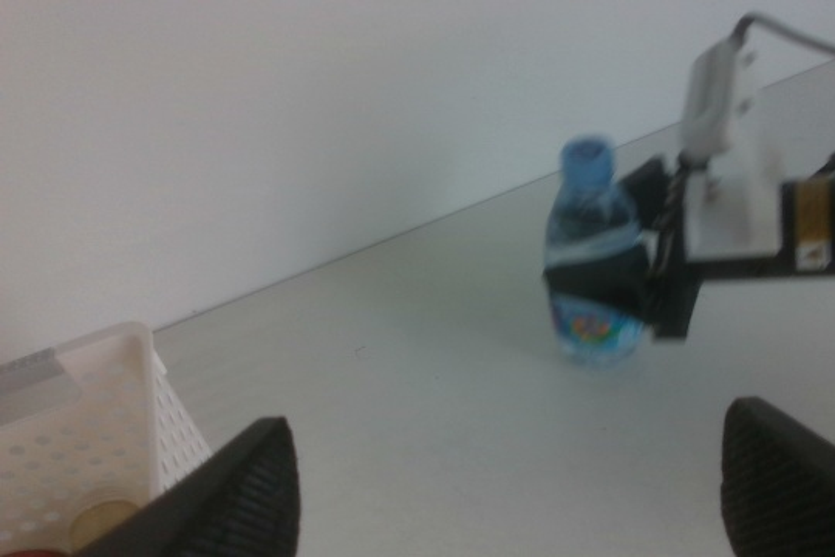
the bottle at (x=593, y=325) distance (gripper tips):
0.339 m
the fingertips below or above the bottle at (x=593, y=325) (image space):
below
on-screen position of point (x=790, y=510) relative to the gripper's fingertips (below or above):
below
